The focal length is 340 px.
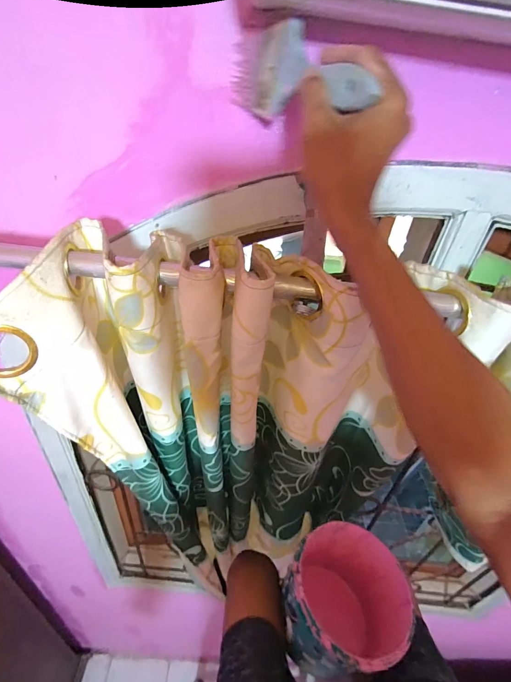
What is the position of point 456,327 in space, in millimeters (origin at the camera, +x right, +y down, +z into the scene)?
(197, -13, 332)

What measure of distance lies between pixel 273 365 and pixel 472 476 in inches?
10.06

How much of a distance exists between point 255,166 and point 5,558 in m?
1.332

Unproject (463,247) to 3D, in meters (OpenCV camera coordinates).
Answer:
(0.268, -0.120, 0.436)

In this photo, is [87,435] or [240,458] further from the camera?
[240,458]

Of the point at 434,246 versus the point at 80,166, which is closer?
the point at 80,166

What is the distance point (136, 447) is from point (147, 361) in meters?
0.129

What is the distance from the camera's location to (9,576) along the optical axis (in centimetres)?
105.2

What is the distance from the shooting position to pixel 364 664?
1.314 ft

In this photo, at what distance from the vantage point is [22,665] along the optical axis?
1.165 m

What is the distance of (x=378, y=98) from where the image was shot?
0.217 metres

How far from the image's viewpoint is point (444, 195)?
0.402m

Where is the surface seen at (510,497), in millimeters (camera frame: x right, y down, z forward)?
(164, 101, 217)

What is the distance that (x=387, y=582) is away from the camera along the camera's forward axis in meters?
0.505

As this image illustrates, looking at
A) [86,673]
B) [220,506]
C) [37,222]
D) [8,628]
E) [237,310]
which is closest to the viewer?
[237,310]

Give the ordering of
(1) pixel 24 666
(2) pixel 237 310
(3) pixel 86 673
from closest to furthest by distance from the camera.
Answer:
(2) pixel 237 310 < (1) pixel 24 666 < (3) pixel 86 673

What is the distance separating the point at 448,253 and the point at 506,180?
0.311ft

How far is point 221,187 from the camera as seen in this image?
0.411 metres

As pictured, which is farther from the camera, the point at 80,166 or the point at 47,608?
the point at 47,608

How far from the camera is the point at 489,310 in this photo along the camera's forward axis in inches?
12.05

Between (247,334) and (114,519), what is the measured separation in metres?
1.154

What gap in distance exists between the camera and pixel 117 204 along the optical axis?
424 mm

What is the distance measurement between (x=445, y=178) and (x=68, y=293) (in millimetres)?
424
